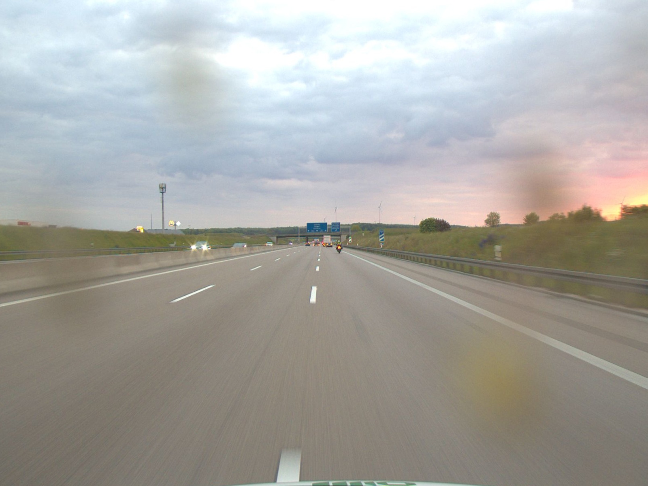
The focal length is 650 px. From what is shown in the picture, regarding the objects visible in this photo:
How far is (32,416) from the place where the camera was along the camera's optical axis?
5.67 meters

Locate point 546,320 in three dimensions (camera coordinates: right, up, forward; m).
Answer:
(4.29, -1.42, 12.59)

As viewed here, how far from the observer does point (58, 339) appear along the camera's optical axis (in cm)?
1000

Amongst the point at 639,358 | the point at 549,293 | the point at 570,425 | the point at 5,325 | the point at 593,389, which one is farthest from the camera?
the point at 549,293

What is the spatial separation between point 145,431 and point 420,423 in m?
2.25

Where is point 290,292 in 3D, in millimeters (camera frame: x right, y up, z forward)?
(-939, -1344, 18666)

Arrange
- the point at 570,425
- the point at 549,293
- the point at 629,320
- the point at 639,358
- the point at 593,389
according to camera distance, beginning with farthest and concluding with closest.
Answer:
the point at 549,293 > the point at 629,320 > the point at 639,358 > the point at 593,389 > the point at 570,425

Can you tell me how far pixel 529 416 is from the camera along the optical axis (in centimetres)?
572

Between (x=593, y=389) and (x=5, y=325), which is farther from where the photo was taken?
(x=5, y=325)

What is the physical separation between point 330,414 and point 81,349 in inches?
185

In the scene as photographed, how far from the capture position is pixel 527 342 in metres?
9.85

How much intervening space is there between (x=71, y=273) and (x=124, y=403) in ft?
58.8

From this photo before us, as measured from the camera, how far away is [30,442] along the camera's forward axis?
4.95 metres

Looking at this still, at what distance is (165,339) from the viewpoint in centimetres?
997

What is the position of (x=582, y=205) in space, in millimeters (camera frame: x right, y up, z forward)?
(26973, 3786, 68069)

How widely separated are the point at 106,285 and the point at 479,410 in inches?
681

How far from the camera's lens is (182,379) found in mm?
7049

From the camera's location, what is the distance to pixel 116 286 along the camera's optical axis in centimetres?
2112

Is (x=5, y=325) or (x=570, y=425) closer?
(x=570, y=425)

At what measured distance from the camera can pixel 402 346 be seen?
935 centimetres

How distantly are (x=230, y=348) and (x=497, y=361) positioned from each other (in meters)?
3.61

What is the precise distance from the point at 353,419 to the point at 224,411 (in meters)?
1.17
